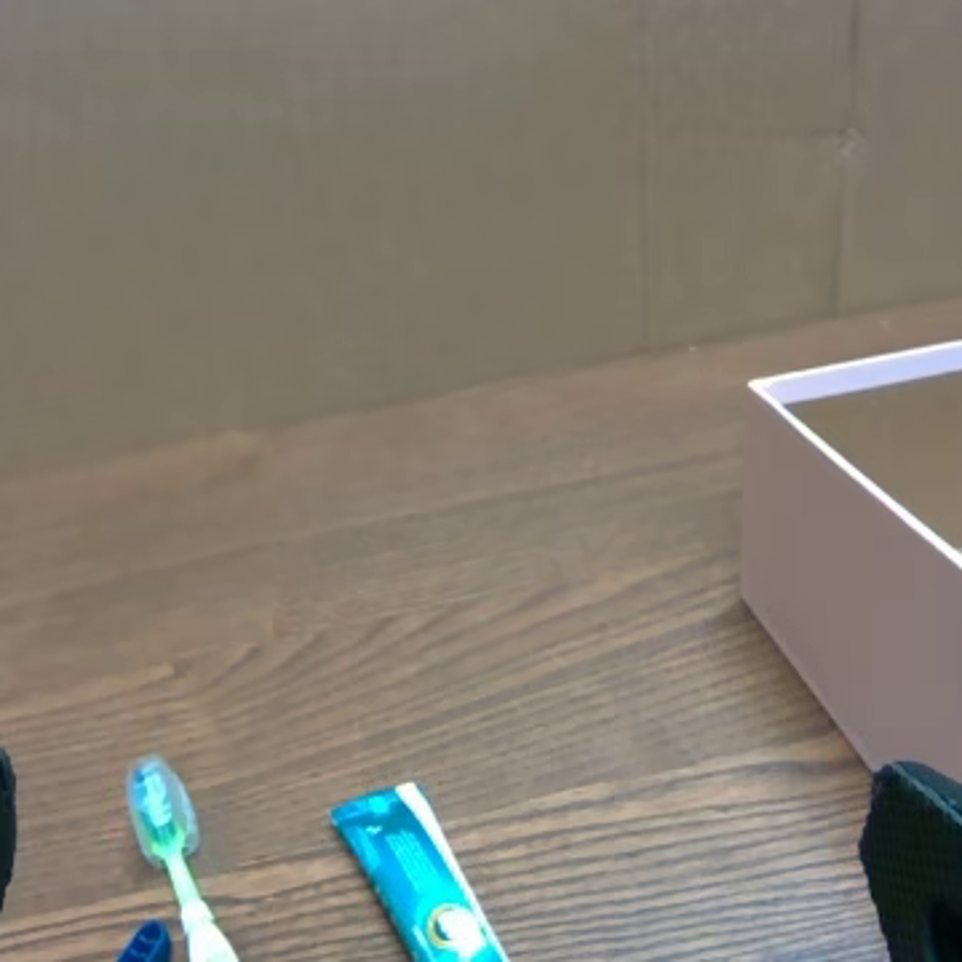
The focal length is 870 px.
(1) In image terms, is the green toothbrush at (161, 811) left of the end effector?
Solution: Yes.
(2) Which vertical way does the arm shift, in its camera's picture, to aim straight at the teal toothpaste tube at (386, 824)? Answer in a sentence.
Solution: Go down.
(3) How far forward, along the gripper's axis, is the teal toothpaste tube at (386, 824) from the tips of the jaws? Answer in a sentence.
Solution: That'd be 139 millimetres.
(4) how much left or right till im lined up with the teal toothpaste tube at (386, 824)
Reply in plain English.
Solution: 20 millimetres left to line up with the teal toothpaste tube at (386, 824).
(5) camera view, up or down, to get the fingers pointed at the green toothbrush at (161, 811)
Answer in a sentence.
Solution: I'd say down.
